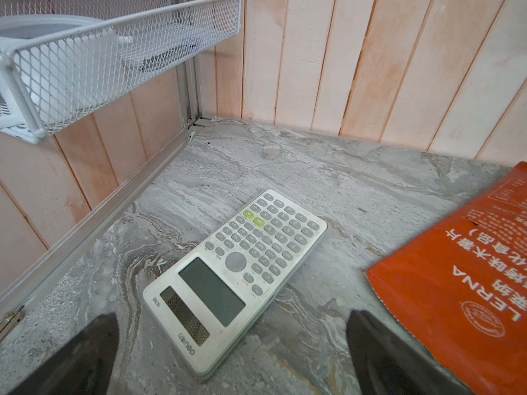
- What is the Euclidean distance from the gripper fingertips to the orange-red chip bag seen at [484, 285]? A rough figure will do. Reply in plain English.
- 9 inches from the fingertips.
- how much further forward from the gripper tips to the calculator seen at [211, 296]
A rough figure will do. Reply in plain English.
- Close to 3 inches.
- Are the gripper and the calculator aligned to within 2 inches? Return a boolean.
- False
